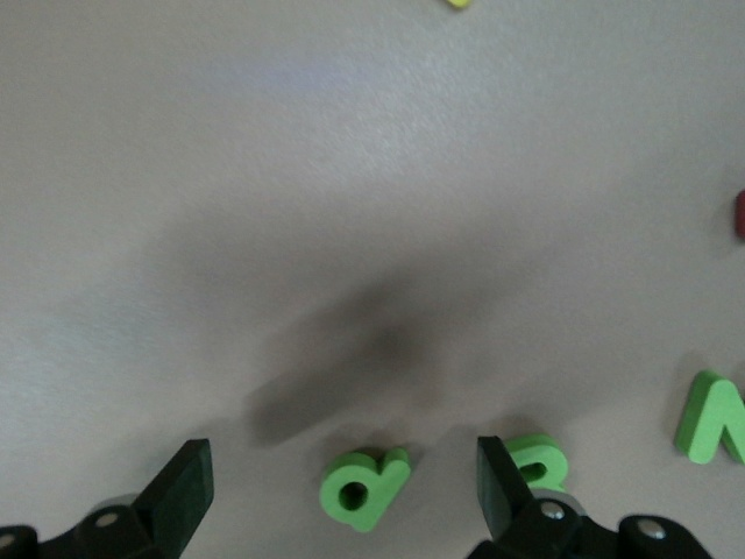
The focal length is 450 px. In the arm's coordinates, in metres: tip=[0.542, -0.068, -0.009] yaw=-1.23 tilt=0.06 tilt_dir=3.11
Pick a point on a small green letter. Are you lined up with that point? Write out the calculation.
Small green letter: at (361, 488)
Going straight down, the gripper lands at: (345, 445)
Gap right in the image ~ 0.006 m
Gap up in the image ~ -0.017 m
Image right, in the arm's axes = (cos(yaw), sin(yaw)) = (cos(-1.23), sin(-1.23)) = (0.334, -0.942)
Image up, in the arm's axes = (-sin(yaw), cos(yaw)) = (0.942, 0.334)
Move = gap right * image right + gap up * image up = 0.006 * (0.334, -0.942) + (-0.017) * (0.942, 0.334) = (-0.014, -0.011) m
Goal = tip + move = (0.542, -0.068) + (-0.014, -0.011) = (0.528, -0.079) m
Distance to move = sqrt((-0.014)**2 + (-0.011)**2) = 0.018 m
Lined up (within 0.02 m)? 0.018 < 0.02, so yes
